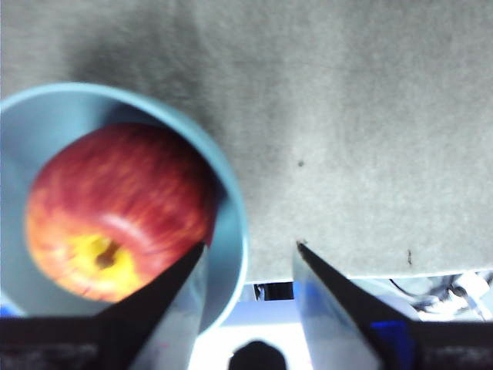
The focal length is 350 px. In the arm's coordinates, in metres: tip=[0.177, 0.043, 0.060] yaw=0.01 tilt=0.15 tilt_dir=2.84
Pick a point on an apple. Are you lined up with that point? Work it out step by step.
Apple: at (116, 216)
Going straight down, the gripper lands at: (252, 250)
Error right in the picture ~ -0.044 m
Error up in the picture ~ 0.018 m
Picture right, in the arm's axes = (cos(yaw), sin(yaw)) = (cos(0.01), sin(0.01)) = (1.000, 0.010)
Picture up, in the arm's axes = (-sin(yaw), cos(yaw)) = (-0.010, 1.000)
Move = error right * picture right + error up * picture up = -0.044 * (1.000, 0.010) + 0.018 * (-0.010, 1.000) = (-0.044, 0.018) m
New position = tip + move = (0.177, 0.043) + (-0.044, 0.018) = (0.133, 0.061) m
Distance to move = sqrt((-0.044)**2 + 0.018**2) = 0.048 m
Lined up (within 0.02 m)? 0.048 >= 0.02, so no
